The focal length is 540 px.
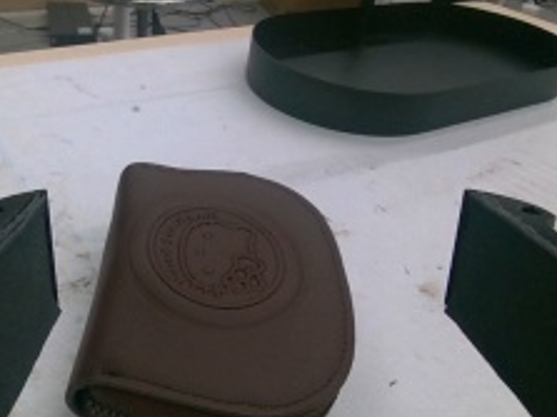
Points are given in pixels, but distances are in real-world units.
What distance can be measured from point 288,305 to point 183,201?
2.28 inches

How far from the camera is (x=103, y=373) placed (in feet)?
0.477

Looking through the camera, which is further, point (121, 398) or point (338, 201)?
point (338, 201)

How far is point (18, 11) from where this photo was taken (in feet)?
7.223

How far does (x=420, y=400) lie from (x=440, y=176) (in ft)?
0.540

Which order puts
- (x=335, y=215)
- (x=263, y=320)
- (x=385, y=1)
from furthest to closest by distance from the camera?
1. (x=385, y=1)
2. (x=335, y=215)
3. (x=263, y=320)

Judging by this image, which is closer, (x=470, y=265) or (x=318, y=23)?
(x=470, y=265)

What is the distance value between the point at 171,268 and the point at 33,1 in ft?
7.984

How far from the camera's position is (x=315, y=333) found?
0.173 m

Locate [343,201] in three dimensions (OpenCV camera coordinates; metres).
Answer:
(0.033, -0.004, 0.292)

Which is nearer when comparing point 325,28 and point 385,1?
point 325,28

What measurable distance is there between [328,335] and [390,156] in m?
0.190

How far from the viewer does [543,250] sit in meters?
0.087

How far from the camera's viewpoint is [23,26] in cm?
212.1

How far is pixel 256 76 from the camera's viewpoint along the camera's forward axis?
1.241ft

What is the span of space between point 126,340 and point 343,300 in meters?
0.073

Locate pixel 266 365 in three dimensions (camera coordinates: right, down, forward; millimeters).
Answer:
(-4, 46, 160)

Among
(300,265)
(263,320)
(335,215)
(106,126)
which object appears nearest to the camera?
(263,320)

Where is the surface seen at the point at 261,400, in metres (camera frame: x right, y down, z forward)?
(-0.005, 0.054, 0.153)

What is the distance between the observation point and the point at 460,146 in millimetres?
367

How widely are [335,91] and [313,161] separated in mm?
52

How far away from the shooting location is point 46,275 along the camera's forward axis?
9.6 centimetres

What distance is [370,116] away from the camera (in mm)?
350
